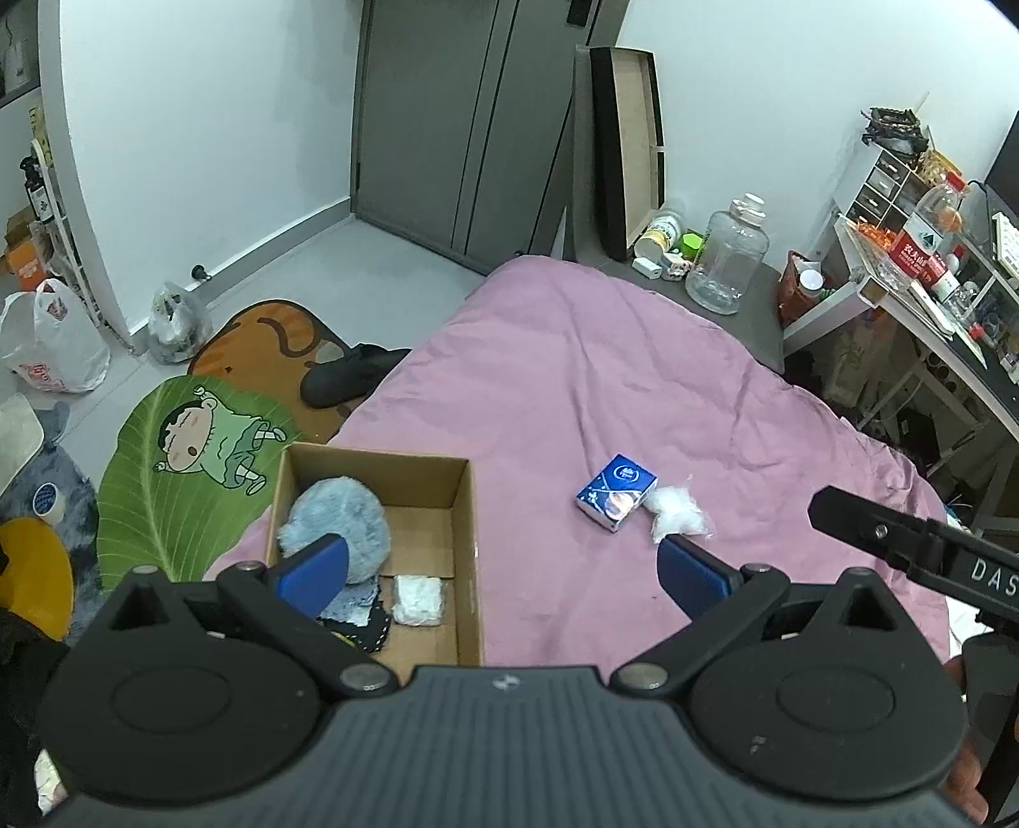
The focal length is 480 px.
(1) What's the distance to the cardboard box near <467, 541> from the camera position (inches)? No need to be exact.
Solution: ~14 inches
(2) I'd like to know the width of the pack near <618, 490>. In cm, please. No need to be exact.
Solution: ~5 centimetres
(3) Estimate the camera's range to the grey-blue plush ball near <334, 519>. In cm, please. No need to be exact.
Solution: ~32 centimetres
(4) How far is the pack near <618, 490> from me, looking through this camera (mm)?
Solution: ~453 millimetres
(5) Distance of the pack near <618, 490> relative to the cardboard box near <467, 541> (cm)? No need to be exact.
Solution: ~17 centimetres
